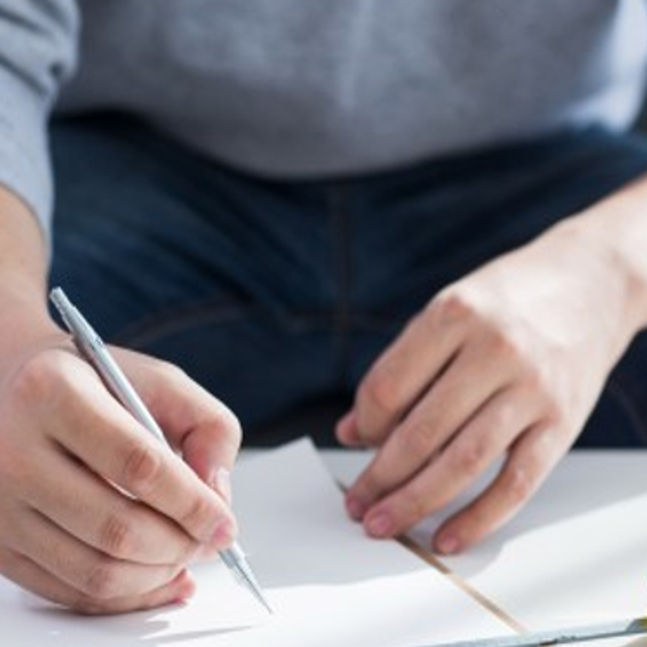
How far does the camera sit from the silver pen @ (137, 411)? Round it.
94 cm
